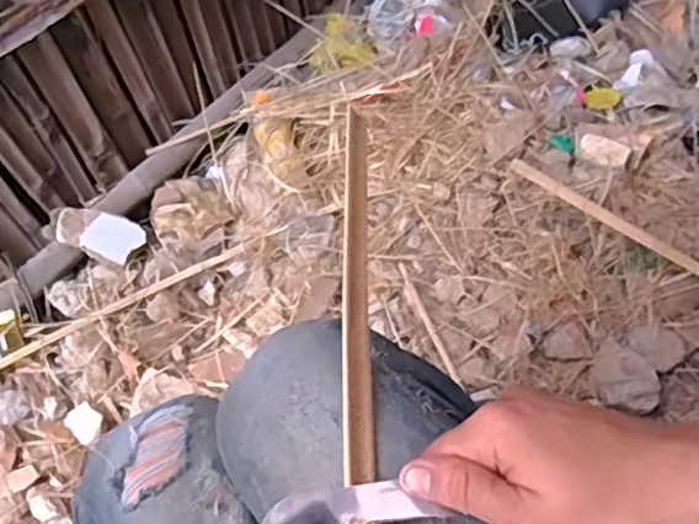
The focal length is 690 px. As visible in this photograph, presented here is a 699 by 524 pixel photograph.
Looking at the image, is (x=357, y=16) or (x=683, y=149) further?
(x=357, y=16)

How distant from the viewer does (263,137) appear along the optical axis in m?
1.060

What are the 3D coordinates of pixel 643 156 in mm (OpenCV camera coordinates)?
(434, -155, 1017)

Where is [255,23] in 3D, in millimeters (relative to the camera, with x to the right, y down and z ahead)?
(-157, -396, 1146)

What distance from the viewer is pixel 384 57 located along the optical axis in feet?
3.640

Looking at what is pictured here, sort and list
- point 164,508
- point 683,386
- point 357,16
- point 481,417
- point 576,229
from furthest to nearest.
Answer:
point 357,16 → point 576,229 → point 683,386 → point 164,508 → point 481,417

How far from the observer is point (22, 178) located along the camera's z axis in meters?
0.904

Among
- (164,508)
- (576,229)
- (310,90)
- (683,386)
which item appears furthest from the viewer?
(310,90)

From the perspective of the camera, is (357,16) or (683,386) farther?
(357,16)

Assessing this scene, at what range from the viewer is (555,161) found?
3.285 ft

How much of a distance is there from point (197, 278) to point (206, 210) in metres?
0.110

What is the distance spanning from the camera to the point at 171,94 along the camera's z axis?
41.81 inches

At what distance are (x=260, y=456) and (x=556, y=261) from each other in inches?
24.29

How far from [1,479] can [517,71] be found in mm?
932

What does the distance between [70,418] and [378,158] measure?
0.553 meters

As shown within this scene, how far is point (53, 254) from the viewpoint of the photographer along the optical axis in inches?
37.44

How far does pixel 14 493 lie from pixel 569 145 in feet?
2.856

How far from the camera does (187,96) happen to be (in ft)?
3.574

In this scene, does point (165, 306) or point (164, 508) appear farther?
point (165, 306)

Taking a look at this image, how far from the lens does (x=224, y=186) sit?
108.4 centimetres

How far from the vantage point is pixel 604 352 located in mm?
860

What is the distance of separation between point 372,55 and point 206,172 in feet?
1.084

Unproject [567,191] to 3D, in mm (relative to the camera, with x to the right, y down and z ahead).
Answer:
(306, -99, 964)
